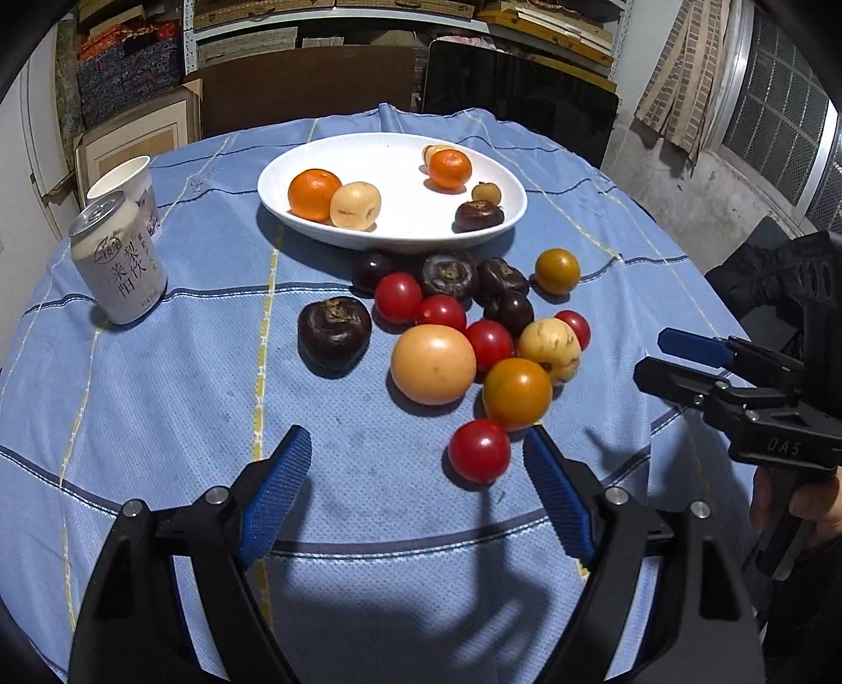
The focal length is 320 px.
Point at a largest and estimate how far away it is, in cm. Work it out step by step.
Location: (334, 332)
Edge pixels: (297, 337), (370, 337)
Size in the image = 370 - 297 = 73 px
Actual size ~ 4.1 cm
Depth = focal length * actual size / size in the image = 320 * 4.1 / 73 = 18.0 cm
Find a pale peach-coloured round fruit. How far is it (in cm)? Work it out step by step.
Location: (432, 363)
Edge pixels: (390, 365), (475, 365)
Size in the image = 475 - 390 = 85 px
Actual size ~ 4.3 cm
Depth = focal length * actual size / size in the image = 320 * 4.3 / 85 = 16.2 cm
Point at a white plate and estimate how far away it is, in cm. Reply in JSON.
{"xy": [389, 157], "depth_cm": 34.9}
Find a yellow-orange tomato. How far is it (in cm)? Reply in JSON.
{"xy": [557, 270], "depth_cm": 22.6}
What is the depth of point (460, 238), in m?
0.209
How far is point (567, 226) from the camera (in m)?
0.320
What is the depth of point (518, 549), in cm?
13.2
